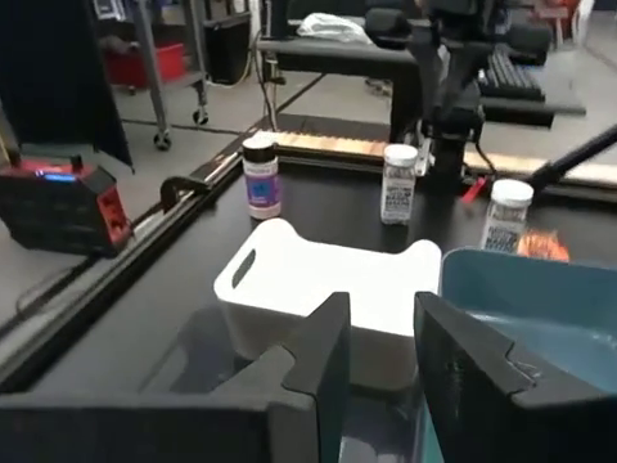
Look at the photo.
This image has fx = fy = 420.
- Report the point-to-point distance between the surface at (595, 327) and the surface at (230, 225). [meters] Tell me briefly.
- 0.48 meters
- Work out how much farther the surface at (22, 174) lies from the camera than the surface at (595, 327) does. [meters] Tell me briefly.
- Just about 1.46 meters.
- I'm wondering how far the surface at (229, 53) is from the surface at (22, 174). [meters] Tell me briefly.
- Somewhere around 2.99 meters.
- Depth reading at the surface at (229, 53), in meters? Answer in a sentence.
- That's 4.36 meters.
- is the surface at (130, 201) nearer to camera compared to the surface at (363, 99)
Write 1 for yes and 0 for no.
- 1
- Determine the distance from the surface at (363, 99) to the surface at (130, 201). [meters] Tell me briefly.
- roughly 2.32 meters
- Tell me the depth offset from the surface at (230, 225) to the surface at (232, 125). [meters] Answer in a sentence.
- It's 2.83 meters farther away.
